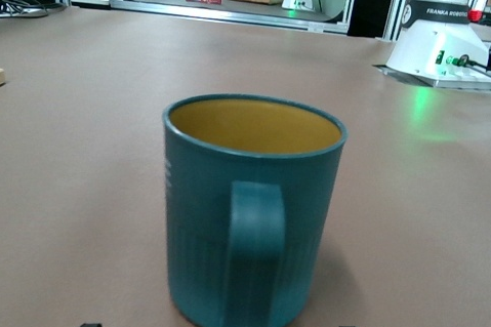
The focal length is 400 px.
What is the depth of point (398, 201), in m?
0.325
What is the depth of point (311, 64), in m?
0.875
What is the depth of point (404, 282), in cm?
23.1
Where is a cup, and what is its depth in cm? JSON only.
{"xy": [251, 160], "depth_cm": 14.2}
